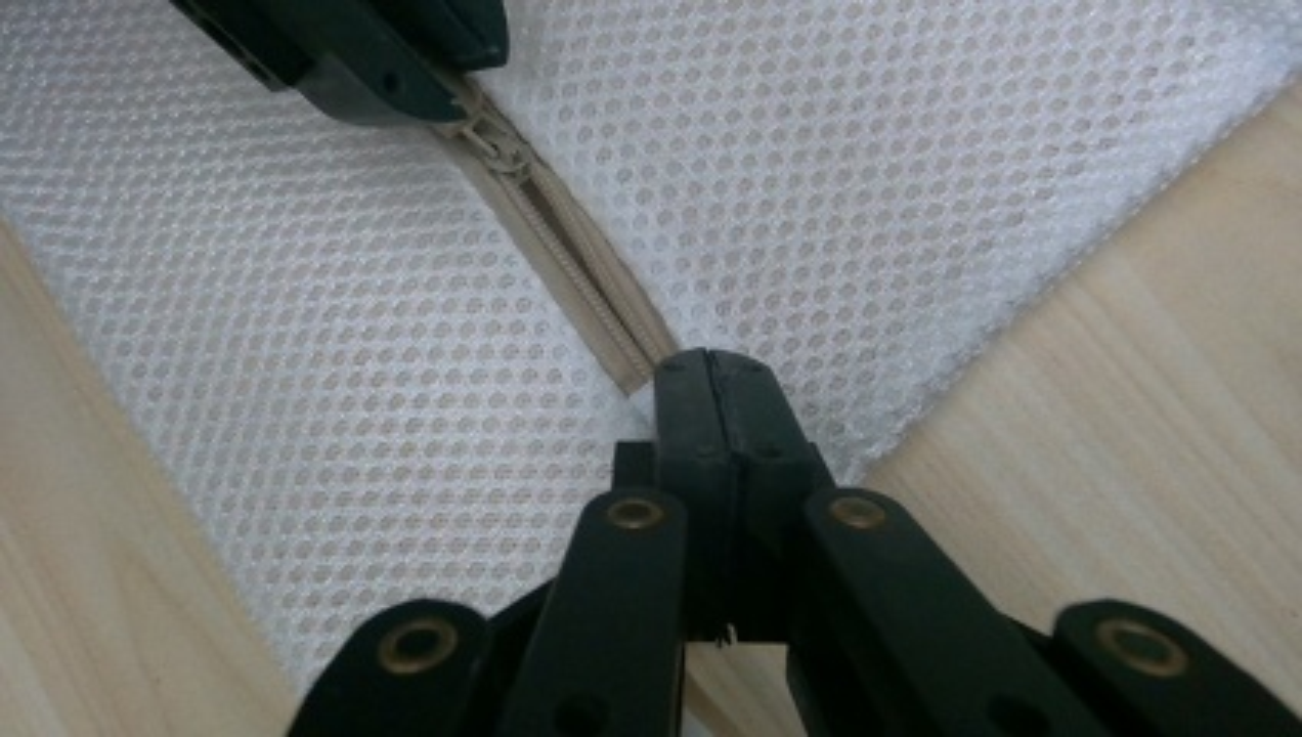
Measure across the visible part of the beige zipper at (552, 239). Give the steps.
Physical span ≈ 1.2 cm
Edges: (528, 257), (585, 216)
Span in pixels = √((585 - 528)² + (257 - 216)²) = 70 px
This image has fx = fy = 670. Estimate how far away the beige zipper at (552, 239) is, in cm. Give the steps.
Depth = focal length × physical span / span in pixels = 670 × 1.2 / 70 = 11.5 cm
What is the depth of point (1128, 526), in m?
0.107
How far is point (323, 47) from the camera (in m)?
0.088
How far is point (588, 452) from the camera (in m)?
0.112
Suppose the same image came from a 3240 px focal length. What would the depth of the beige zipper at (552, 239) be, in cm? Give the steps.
Depth = focal length × physical span / span in pixels = 3240 × 1.2 / 70 = 55.5 cm
